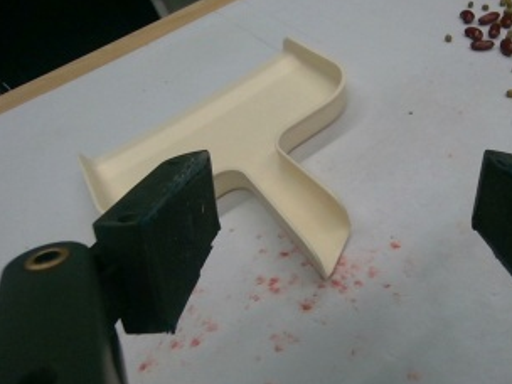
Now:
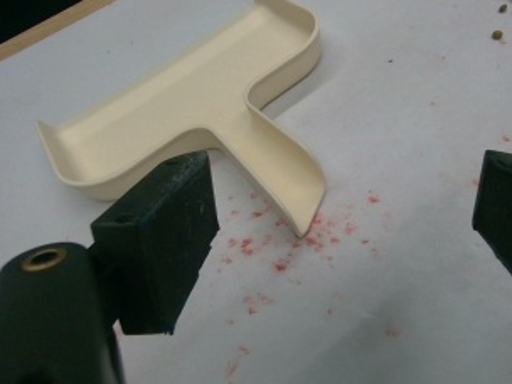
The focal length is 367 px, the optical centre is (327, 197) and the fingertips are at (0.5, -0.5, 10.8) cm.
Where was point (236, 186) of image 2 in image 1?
[264, 225]
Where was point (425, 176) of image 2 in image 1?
[443, 224]
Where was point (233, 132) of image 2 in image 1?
[263, 173]
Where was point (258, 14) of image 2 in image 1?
[286, 62]
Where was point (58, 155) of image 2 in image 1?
[96, 187]
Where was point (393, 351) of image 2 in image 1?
out of view
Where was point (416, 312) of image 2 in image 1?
[437, 357]
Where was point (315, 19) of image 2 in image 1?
[342, 71]
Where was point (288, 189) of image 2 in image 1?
[314, 230]
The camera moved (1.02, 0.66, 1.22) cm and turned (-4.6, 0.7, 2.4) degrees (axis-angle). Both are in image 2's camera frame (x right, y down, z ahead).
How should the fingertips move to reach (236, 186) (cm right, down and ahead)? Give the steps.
Same point in image 1: (264, 225)
Lens distortion: small
With the camera's turn undone = (264, 225) rotated by (4.6, -0.7, -2.4) degrees = (260, 198)
Disparity in x = 260 − 236 = 24 px
Pixels from centre = 260 − 327 = -67 px
Depth = (focal length × move right − pixels from centre × move ahead) ÷ disparity = (367 × 1.02 − (-67) × 1.22) ÷ 24 = (374.34 − (-81.74)) ÷ 24 = 456.08 ÷ 24 = 19.0 cm
Right of the camera = (x − centre x) × depth ÷ focal length = (236 − 327) × 19.0 ÷ 367 = -4.7 cm
Down from the camera = (y − centre y) × depth ÷ focal length = (186 − 197) × 19.0 ÷ 367 = -0.6 cm
From the fingertips = (right, down, depth) − fingertips = (-4.7, -0.6, 19.0) − (0.5, -0.5, 10.8) = (-5.2, -0.1, 8.2) cm
If I closed now, would that point be between the fingertips? no
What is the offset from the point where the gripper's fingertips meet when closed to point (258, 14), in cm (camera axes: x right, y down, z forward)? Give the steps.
Same point in image 1: (286, 62)
Lens distortion: small
With the camera's turn undone = (286, 62) rotated by (4.6, -0.7, -2.4) degrees = (274, 29)
Disparity in x = 274 − 258 = 16 px
Pixels from centre = 274 − 327 = -53 px
Depth = (focal length × move right − pixels from centre × move ahead) ÷ disparity = (367 × 1.02 − (-53) × 1.22) ÷ 16 = (374.34 − (-64.66)) ÷ 16 = 439 ÷ 16 = 27.4 cm
Right of the camera = (x − centre x) × depth ÷ focal length = (258 − 327) × 27.4 ÷ 367 = -5.2 cm
Down from the camera = (y − centre y) × depth ÷ focal length = (14 − 197) × 27.4 ÷ 367 = -13.7 cm
From the fingertips = (right, down, depth) − fingertips = (-5.2, -13.7, 27.4) − (0.5, -0.5, 10.8) = (-5.7, -13.2, 16.6) cm
If I closed now, would that point be between the fingertips? no
